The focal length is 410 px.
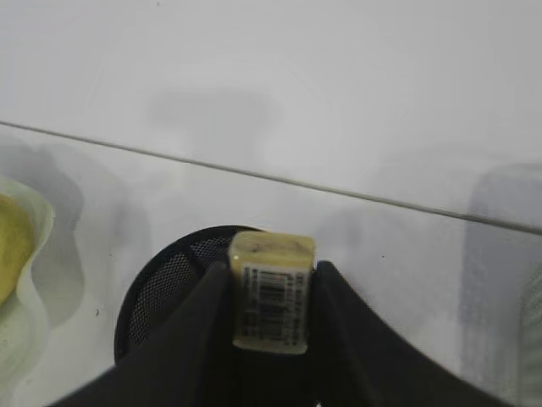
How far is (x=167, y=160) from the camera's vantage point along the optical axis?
31.0cm

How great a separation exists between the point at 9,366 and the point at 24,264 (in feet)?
0.212

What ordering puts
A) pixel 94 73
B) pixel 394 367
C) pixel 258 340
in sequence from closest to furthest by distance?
pixel 394 367 → pixel 258 340 → pixel 94 73

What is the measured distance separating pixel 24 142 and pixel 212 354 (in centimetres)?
30.1

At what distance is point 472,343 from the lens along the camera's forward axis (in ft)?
0.818

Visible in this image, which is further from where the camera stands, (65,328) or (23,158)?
(23,158)

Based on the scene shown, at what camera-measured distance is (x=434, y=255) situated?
27.3 centimetres

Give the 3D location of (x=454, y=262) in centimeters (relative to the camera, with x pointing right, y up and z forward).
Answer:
(11.8, -4.9, 27.1)

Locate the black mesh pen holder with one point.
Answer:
(174, 284)

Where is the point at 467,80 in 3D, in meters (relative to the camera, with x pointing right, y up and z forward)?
(0.155, 0.084, 0.333)

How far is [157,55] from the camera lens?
1.162ft

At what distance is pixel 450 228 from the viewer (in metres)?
0.281

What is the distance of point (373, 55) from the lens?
0.348 meters

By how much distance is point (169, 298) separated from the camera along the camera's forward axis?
0.196 m

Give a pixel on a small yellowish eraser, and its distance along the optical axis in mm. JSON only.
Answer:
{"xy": [272, 292], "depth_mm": 109}

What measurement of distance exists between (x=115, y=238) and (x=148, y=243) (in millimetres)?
23

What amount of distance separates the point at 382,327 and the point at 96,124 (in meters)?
0.299

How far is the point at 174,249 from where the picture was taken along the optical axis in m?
0.172

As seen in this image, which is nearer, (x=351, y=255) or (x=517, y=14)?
(x=351, y=255)
